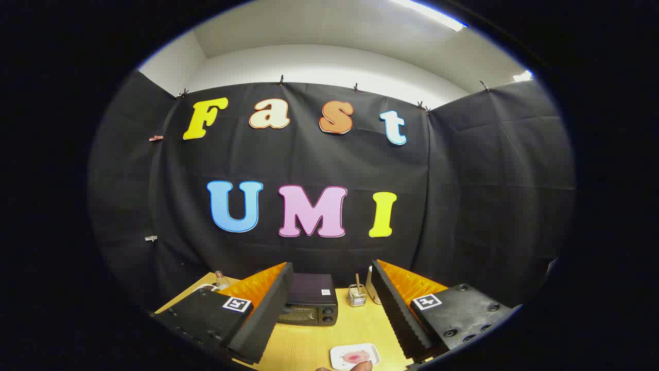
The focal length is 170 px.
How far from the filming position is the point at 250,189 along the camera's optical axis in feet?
2.644

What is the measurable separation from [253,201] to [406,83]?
175.8 centimetres

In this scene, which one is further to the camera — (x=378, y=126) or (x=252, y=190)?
(x=378, y=126)

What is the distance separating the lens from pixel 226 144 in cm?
78.4

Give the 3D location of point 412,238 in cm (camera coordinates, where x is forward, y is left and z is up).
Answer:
(100.2, -51.9, -35.6)

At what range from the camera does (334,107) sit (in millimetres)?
970

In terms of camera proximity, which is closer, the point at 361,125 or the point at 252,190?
the point at 252,190

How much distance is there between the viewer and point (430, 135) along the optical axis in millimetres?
1120

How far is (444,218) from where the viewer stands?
92.8 cm

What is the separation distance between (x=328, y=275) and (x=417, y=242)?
0.722 m

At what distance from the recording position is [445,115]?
3.222 ft

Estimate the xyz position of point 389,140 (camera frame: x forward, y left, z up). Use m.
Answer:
(1.027, -0.365, 0.393)

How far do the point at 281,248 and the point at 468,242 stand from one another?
1.093m

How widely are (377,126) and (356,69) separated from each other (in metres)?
0.757

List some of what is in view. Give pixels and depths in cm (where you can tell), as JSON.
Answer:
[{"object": "small white plate", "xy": [340, 355]}, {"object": "toaster oven", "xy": [310, 306], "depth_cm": 40.1}, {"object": "small glass holder", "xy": [356, 296]}, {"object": "little bottle", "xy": [221, 280], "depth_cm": 45.1}, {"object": "bench", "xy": [309, 350]}]

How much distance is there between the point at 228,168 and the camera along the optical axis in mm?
783

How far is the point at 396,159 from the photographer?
1.020m
